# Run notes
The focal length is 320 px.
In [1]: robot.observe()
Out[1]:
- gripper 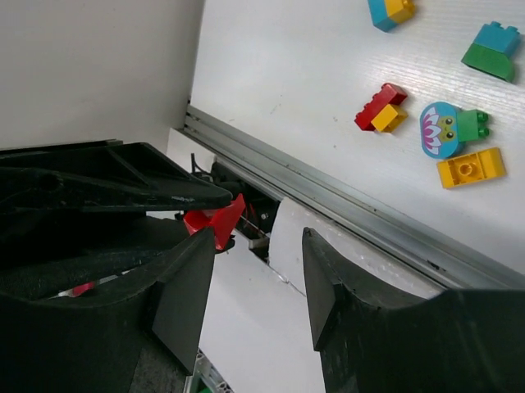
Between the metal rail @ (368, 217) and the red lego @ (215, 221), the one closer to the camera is the red lego.
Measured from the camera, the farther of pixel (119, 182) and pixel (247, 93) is pixel (247, 93).
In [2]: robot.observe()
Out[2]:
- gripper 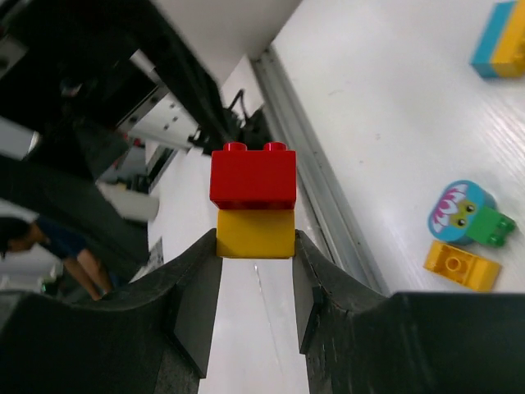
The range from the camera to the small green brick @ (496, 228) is 28.2 cm.
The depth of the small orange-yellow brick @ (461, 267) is 30.3 cm.
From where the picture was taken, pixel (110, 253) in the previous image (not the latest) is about 15.9 cm away.
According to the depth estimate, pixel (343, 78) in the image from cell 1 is 46.6 cm from the camera.
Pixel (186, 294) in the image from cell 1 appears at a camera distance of 10.3 cm.
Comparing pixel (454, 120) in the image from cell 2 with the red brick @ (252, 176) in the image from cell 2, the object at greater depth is pixel (454, 120) in the image from cell 2.
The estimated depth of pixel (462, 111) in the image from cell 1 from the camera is 33.9 cm.
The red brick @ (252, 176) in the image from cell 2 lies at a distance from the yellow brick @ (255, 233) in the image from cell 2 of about 2.5 cm.
